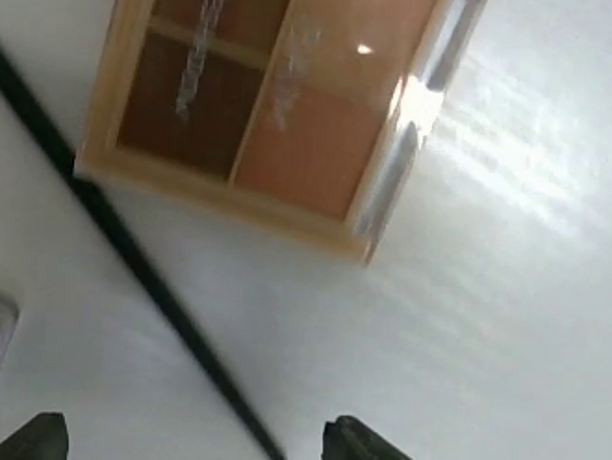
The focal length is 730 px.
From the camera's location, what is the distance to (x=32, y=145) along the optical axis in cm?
16.1

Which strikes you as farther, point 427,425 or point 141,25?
point 427,425

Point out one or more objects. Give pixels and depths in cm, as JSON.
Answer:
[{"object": "four-pan tan palette", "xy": [286, 54], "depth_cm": 15.4}, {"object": "thin black stick", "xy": [84, 191], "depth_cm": 16.5}]

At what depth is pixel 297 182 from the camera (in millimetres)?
164

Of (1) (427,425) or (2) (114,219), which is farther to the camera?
(1) (427,425)

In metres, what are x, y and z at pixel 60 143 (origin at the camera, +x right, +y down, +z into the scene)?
(-0.055, -0.019, 0.161)

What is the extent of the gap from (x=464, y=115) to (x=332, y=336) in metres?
0.058

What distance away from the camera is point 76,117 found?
0.160 meters

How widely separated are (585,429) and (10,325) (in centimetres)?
14.8

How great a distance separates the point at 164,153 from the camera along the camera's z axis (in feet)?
0.524

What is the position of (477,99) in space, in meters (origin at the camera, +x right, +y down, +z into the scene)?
(0.035, -0.027, 0.163)

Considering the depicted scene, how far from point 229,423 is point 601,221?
0.330ft

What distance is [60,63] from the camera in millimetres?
156

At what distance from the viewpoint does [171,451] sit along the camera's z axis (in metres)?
0.189

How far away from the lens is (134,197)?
0.166 metres

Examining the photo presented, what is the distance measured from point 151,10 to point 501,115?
0.250 feet

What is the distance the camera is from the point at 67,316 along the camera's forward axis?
175 mm
